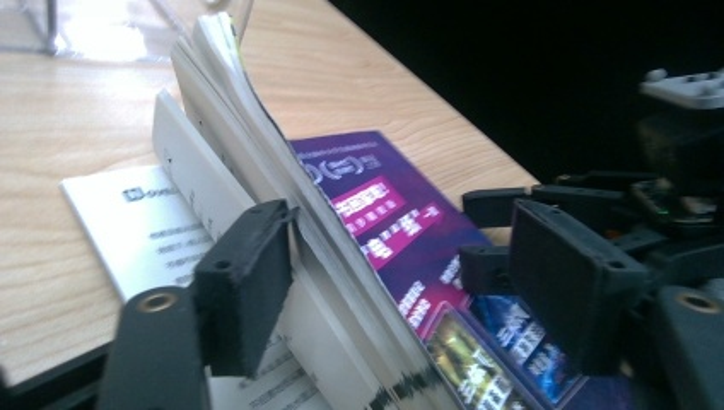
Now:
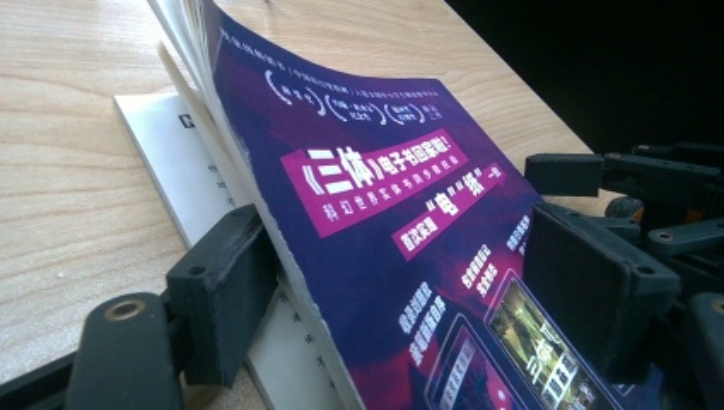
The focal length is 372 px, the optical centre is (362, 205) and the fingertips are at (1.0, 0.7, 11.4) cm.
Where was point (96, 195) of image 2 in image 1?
[42, 268]
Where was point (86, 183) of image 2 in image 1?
[33, 258]
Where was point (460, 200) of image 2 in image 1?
[395, 242]
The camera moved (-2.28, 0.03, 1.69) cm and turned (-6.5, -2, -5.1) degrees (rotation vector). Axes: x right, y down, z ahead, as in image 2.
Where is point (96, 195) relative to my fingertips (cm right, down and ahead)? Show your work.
Match in image 1: (42, 268)
Lens distortion: small
Without the rotation = (42, 268) rotated by (6.5, 2, 5.1) degrees = (64, 197)
Disparity in x = 64 - 96 = -32 px
Pixels from centre = 64 - 362 = -298 px
Depth = (focal length * move right - pixels from centre * move ahead) / disparity = (372 * (-2.28) - (-298) * 1.69) / (-32) = (-848.16 - (-503.62)) / (-32) = -344.54 / (-32) = 10.8 cm
Right of the camera = (x - centre x) * depth / focal length = (96 - 362) * 10.8 / 372 = -7.7 cm
Down from the camera = (y - centre y) * depth / focal length = (195 - 205) * 10.8 / 372 = -0.3 cm
Offset = (right, down, depth) - fingertips = (-7.7, -0.3, 10.8) - (1.0, 0.7, 11.4) = (-8.7, -1.0, -0.6) cm
Is that point where the fingertips would close? no
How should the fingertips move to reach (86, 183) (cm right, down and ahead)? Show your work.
Match in image 1: (33, 258)
Lens distortion: small
Without the rotation = (33, 258) rotated by (6.5, 2, 5.1) degrees = (56, 187)
Disparity in x = 56 - 86 = -30 px
Pixels from centre = 56 - 362 = -306 px
Depth = (focal length * move right - pixels from centre * move ahead) / disparity = (372 * (-2.28) - (-306) * 1.69) / (-30) = (-848.16 - (-517.14)) / (-30) = -331.02 / (-30) = 11.0 cm
Right of the camera = (x - centre x) * depth / focal length = (86 - 362) * 11.0 / 372 = -8.2 cm
Down from the camera = (y - centre y) * depth / focal length = (183 - 205) * 11.0 / 372 = -0.7 cm
Offset = (right, down, depth) - fingertips = (-8.2, -0.7, 11.0) - (1.0, 0.7, 11.4) = (-9.2, -1.4, -0.4) cm
Is that point where the fingertips would close? no
